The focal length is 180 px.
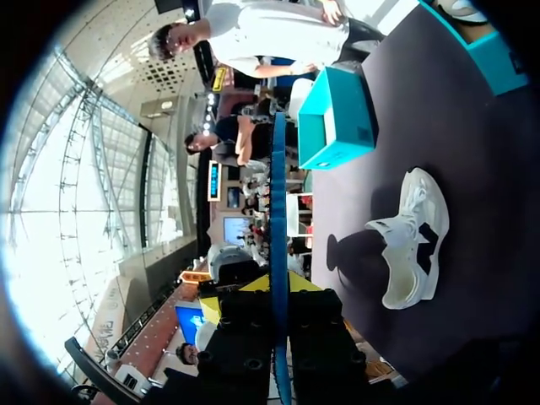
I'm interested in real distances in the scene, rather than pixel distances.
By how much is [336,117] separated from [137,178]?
616.1 cm

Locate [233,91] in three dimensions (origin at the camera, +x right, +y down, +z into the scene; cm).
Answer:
(-165.0, -396.2, 497.4)

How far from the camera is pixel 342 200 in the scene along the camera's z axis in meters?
0.690

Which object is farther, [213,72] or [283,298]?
[213,72]

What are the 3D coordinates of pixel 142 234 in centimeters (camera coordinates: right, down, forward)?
(-441.9, 84.2, 431.6)

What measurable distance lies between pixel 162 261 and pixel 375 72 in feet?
21.731

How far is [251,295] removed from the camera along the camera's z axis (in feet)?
0.255

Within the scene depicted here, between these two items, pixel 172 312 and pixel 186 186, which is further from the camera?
pixel 186 186

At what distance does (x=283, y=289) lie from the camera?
2.92 inches

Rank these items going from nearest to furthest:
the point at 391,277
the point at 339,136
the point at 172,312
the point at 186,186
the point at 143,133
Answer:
the point at 391,277 → the point at 339,136 → the point at 172,312 → the point at 143,133 → the point at 186,186

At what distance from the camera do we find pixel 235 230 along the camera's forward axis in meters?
6.687

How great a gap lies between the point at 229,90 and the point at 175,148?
2.799 meters

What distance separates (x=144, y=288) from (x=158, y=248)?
61.35 inches

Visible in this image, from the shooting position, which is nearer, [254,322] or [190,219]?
[254,322]

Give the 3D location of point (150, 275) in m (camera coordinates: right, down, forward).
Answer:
(-4.052, 2.101, 4.100)

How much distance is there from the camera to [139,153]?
431.7 centimetres

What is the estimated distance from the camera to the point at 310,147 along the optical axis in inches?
31.65

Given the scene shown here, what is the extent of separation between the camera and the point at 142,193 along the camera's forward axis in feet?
14.676

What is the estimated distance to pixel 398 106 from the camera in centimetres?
33.5

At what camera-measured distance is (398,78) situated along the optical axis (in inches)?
11.87

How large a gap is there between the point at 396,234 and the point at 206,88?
22.672 feet

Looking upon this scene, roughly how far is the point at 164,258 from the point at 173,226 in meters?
1.285

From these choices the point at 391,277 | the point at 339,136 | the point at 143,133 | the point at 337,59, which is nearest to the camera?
the point at 391,277
